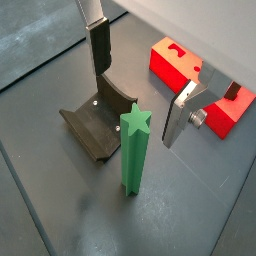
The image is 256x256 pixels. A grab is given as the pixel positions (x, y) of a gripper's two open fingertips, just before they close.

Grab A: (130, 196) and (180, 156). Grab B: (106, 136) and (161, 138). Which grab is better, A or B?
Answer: B

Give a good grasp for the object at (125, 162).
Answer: [[111, 134], [156, 141]]

